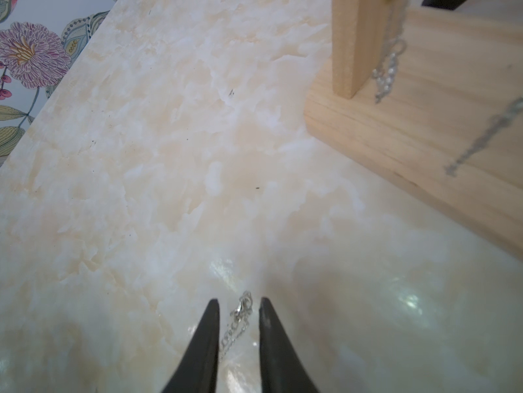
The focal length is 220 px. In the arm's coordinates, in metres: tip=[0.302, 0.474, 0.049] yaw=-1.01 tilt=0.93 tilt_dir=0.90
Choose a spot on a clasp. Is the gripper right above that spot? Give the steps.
Clasp: pixel (244, 305)
Going straight down, the gripper lands at: (263, 308)
Error right in the image ≈ -0.011 m
Error up in the image ≈ 0.001 m
Image right, in the arm's axes = (cos(yaw), sin(yaw)) = (cos(-1.01), sin(-1.01)) = (0.532, -0.847)
Image up, in the arm's axes = (-sin(yaw), cos(yaw)) = (0.847, 0.532)
Move = error right × image right + error up × image up = -0.011 × (0.532, -0.847) + 0.001 × (0.847, 0.532) = (-0.005, 0.010) m
Target = tip + move = (0.302, 0.474) + (-0.005, 0.010) = (0.297, 0.484) m
Length of the move = √((-0.005)² + 0.010²) = 0.011 m
Lined up (within 0.02 m)? 0.011 < 0.02, so yes
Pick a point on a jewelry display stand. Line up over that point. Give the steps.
Jewelry display stand: pixel (406, 129)
Going straight down, the gripper lands at: (263, 308)
Error right in the image ≈ 0.082 m
Error up in the image ≈ 0.078 m
Image right, in the arm's axes = (cos(yaw), sin(yaw)) = (cos(-1.01), sin(-1.01)) = (0.532, -0.847)
Image up, in the arm's axes = (-sin(yaw), cos(yaw)) = (0.847, 0.532)
Move = error right × image right + error up × image up = 0.082 × (0.532, -0.847) + 0.078 × (0.847, 0.532) = (0.110, -0.028) m
Target = tip + move = (0.302, 0.474) + (0.110, -0.028) = (0.412, 0.446) m
Length of the move = √(0.110² + (-0.028)²) = 0.114 m
Lined up before the move (within 0.02 m)? 0.114 ≥ 0.02, so no
